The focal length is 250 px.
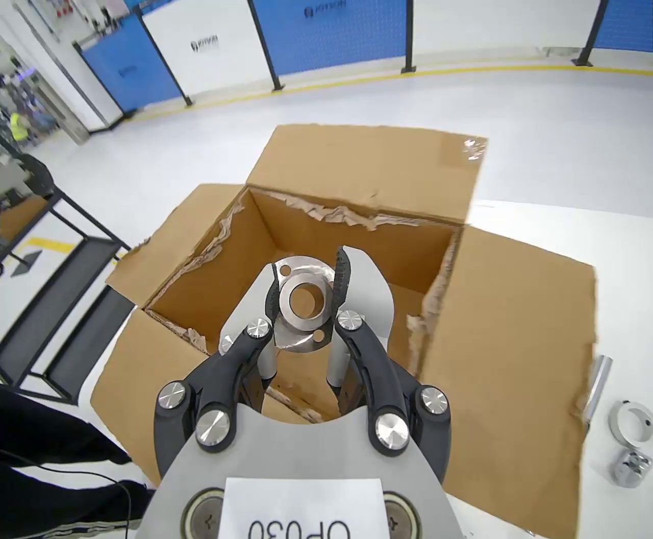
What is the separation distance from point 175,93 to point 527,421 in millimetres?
4416

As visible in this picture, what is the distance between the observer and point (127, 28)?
268.1 cm

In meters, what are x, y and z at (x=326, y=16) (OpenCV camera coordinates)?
(0.145, -2.261, 2.152)

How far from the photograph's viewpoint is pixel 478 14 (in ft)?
5.899

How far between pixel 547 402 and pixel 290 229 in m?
0.365

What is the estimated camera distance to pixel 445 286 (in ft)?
0.726

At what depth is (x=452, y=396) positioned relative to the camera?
169 mm

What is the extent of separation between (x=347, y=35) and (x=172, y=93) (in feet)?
8.208

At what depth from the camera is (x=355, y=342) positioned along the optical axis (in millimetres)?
79

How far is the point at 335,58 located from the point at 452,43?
111.8 centimetres

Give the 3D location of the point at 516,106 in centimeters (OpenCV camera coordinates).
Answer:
(145.7, -107.9, 159.0)

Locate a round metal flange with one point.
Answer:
(300, 268)

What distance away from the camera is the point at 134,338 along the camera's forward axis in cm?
26.8

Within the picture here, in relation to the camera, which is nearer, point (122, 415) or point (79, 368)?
point (122, 415)

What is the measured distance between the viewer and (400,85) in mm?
2176

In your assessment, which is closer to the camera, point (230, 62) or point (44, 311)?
point (44, 311)

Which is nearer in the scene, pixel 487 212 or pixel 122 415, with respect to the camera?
pixel 122 415

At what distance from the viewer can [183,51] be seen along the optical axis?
109.87 inches
